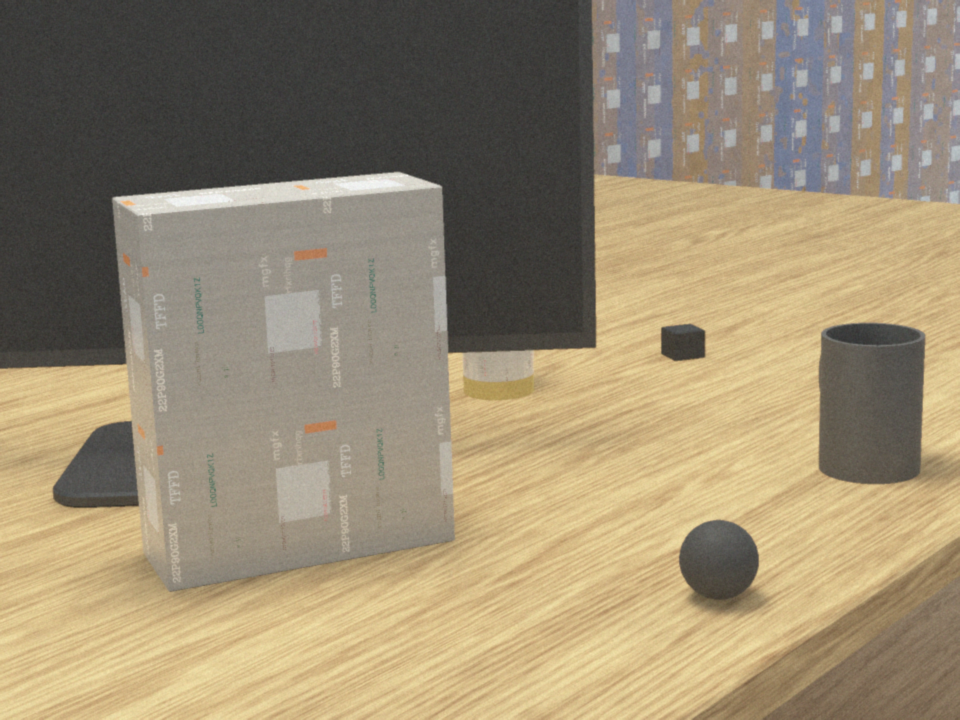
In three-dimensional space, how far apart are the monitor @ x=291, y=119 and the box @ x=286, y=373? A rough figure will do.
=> The 3D distance between the monitor @ x=291, y=119 and the box @ x=286, y=373 comes to 23 cm.
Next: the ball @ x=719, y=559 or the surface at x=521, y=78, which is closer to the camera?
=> Depth-wise, of the ball @ x=719, y=559 and the surface at x=521, y=78, the nearer is the ball @ x=719, y=559.
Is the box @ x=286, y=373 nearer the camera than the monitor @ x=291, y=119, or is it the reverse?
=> Between the box @ x=286, y=373 and the monitor @ x=291, y=119, the lens is nearest to the box.
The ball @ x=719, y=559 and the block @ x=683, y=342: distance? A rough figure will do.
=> The estimated distance from the block @ x=683, y=342 to the ball @ x=719, y=559 is 53 cm.
